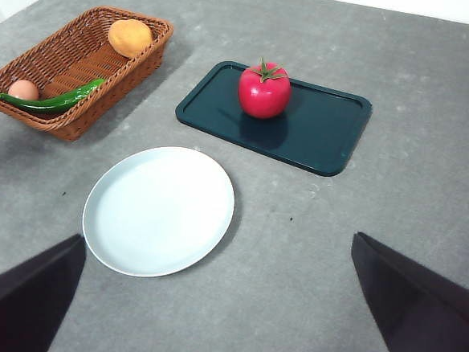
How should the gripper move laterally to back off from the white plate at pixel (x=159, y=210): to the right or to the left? Right.
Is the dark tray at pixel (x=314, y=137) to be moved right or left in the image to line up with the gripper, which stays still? Left.
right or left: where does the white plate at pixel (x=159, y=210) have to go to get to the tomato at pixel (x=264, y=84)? Right.
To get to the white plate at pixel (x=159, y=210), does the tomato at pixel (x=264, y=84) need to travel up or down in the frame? Down.
